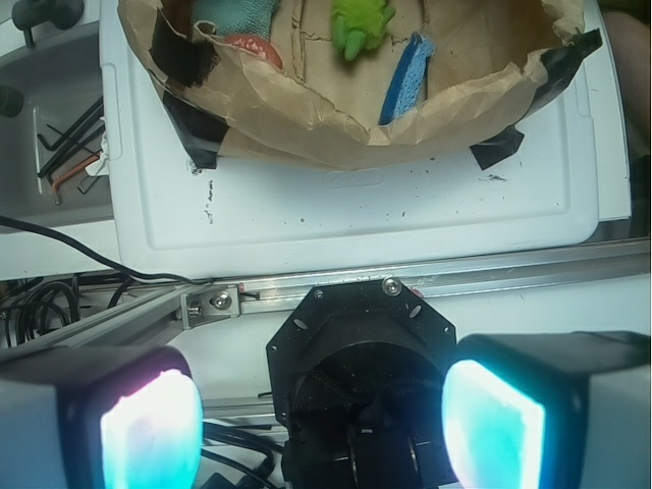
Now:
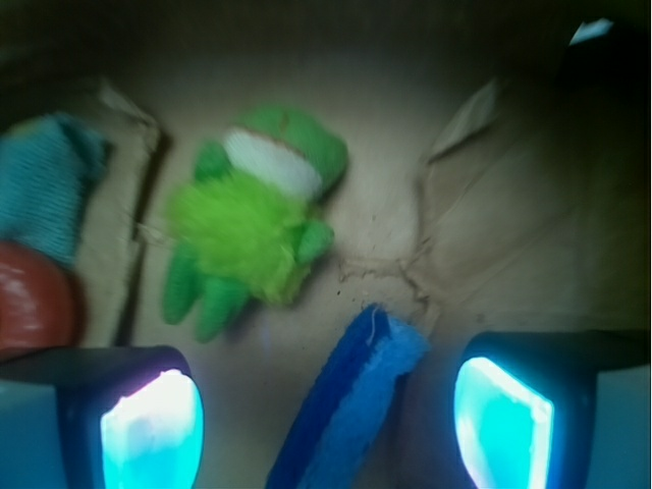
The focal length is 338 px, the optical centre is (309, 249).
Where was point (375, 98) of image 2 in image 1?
out of view
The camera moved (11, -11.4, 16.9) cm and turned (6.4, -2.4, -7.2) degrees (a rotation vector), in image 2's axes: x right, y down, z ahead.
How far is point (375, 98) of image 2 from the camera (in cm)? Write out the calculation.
Same point in image 1: out of view, so can't triangulate
Depth by eye ≈ 12.4 cm
